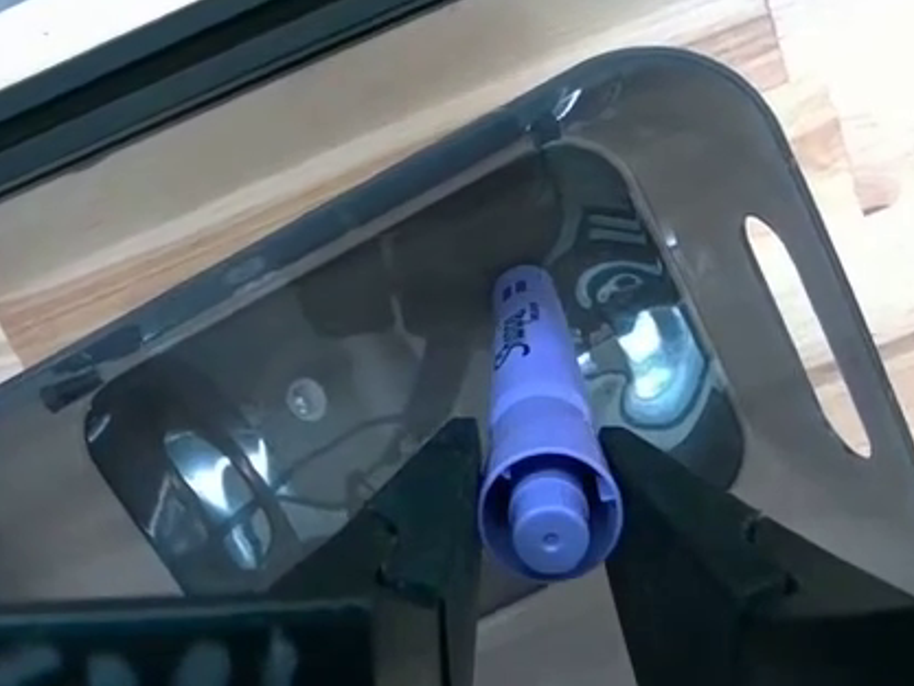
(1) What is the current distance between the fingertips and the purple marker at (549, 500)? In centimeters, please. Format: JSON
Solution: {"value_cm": 3.0}
